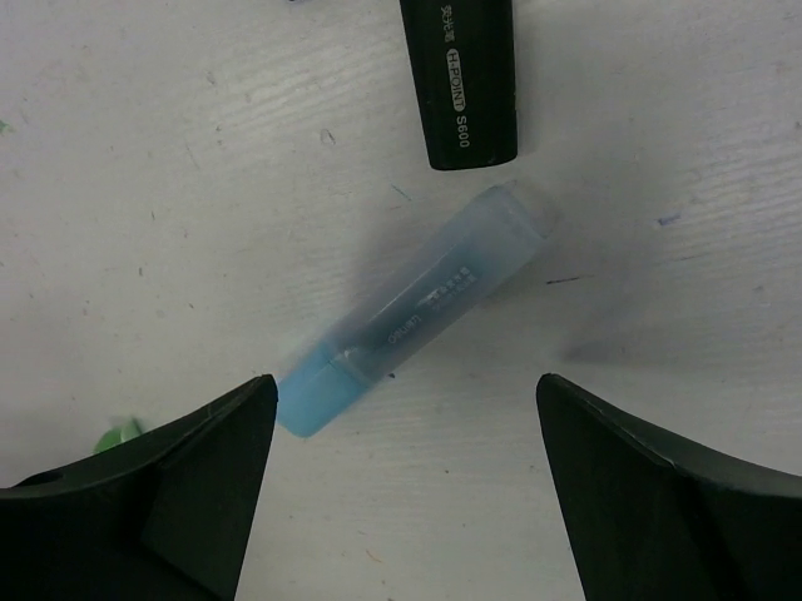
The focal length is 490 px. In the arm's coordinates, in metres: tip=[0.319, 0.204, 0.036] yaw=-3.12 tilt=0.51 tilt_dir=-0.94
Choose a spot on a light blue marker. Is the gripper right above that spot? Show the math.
Light blue marker: pixel (491, 238)
Going straight down, the gripper lands at: (414, 353)
Error right in the image ≈ 0.020 m
Error up in the image ≈ 0.037 m
Image right, in the arm's axes = (cos(yaw), sin(yaw)) = (cos(-3.12), sin(-3.12)) = (-1.000, -0.022)
Image up, in the arm's axes = (-sin(yaw), cos(yaw)) = (0.022, -1.000)
Move = error right * image right + error up * image up = 0.020 * (-1.000, -0.022) + 0.037 * (0.022, -1.000) = (-0.019, -0.037) m
New position = tip + move = (0.319, 0.204) + (-0.019, -0.037) = (0.300, 0.167) m
Distance to move = sqrt((-0.019)^2 + (-0.037)^2) = 0.042 m
Lined up (within 0.02 m)? 0.042 >= 0.02, so no
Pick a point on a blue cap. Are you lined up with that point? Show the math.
Blue cap: pixel (318, 388)
Going straight down, the gripper lands at: (414, 353)
Error right in the image ≈ -0.033 m
Error up in the image ≈ -0.018 m
Image right, in the arm's axes = (cos(yaw), sin(yaw)) = (cos(-3.12), sin(-3.12)) = (-1.000, -0.022)
Image up, in the arm's axes = (-sin(yaw), cos(yaw)) = (0.022, -1.000)
Move = error right * image right + error up * image up = -0.033 * (-1.000, -0.022) + (-0.018) * (0.022, -1.000) = (0.033, 0.019) m
New position = tip + move = (0.319, 0.204) + (0.033, 0.019) = (0.352, 0.223) m
Distance to move = sqrt(0.033^2 + 0.019^2) = 0.038 m
Lined up (within 0.02 m)? 0.038 >= 0.02, so no
